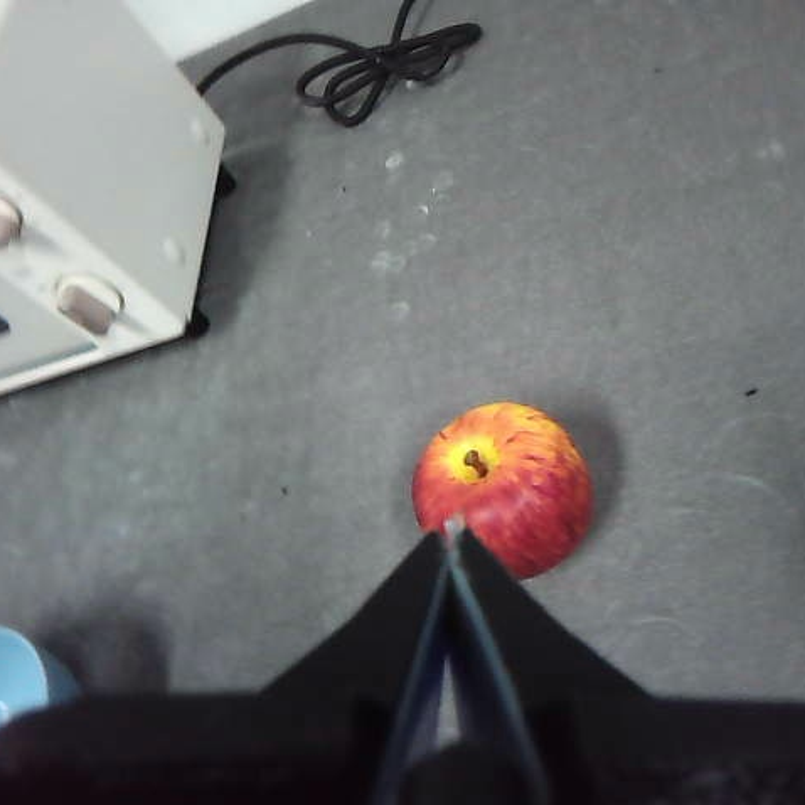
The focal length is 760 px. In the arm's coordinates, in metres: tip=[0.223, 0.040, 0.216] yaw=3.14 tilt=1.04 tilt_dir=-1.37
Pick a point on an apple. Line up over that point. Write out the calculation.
Apple: at (504, 482)
Spot straight below the gripper: (625, 773)
Error right in the image ≈ -0.025 m
Error up in the image ≈ 0.094 m
Image right, in the arm's axes = (cos(yaw), sin(yaw)) = (cos(3.14), sin(3.14)) = (-1.000, 0.002)
Image up, in the arm's axes = (-sin(yaw), cos(yaw)) = (-0.002, -1.000)
Move = error right · image right + error up · image up = -0.025 · (-1.000, 0.002) + 0.094 · (-0.002, -1.000) = (0.025, -0.094) m
New position = tip + move = (0.223, 0.040) + (0.025, -0.094) = (0.248, -0.054) m
Distance to move = √(0.025² + (-0.094)²) = 0.097 m
Lined up before moving (within 0.02 m)? 0.097 ≥ 0.02, so no
